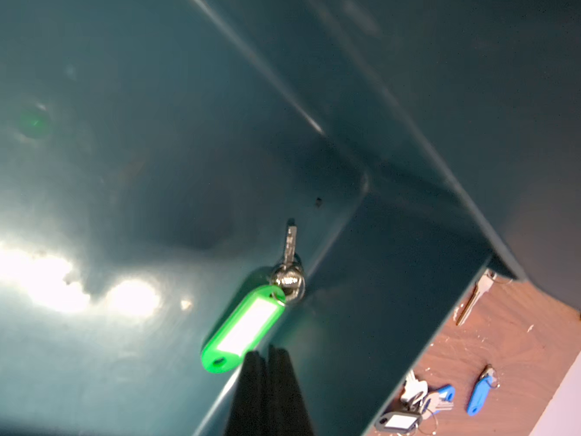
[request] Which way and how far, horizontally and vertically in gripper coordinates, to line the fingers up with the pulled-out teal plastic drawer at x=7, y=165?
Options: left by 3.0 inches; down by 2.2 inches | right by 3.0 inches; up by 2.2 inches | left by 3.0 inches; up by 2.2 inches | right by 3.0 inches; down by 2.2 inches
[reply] left by 3.0 inches; up by 2.2 inches
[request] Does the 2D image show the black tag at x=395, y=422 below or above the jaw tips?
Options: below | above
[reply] below
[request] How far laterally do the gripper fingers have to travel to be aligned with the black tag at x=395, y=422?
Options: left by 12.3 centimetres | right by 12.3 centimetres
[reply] right by 12.3 centimetres
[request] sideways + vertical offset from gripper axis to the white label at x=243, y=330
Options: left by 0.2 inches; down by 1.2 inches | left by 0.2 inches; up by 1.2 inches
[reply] left by 0.2 inches; down by 1.2 inches
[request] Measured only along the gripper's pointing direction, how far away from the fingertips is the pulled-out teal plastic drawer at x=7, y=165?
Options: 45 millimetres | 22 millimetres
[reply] 22 millimetres
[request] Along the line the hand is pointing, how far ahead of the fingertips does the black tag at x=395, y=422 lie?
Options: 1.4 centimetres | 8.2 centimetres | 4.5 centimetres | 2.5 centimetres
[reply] 8.2 centimetres
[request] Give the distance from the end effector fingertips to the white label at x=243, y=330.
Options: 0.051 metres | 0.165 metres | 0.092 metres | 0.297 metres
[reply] 0.051 metres
